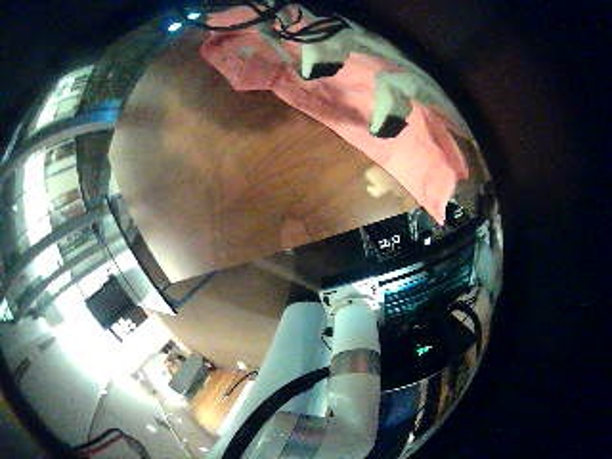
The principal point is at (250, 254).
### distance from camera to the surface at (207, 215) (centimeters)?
26.2

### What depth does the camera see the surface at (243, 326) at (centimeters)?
190.6

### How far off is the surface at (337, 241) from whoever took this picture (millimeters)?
838

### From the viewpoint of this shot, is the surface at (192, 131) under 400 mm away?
Yes

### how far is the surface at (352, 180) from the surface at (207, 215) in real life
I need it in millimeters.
241

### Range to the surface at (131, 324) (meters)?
4.269

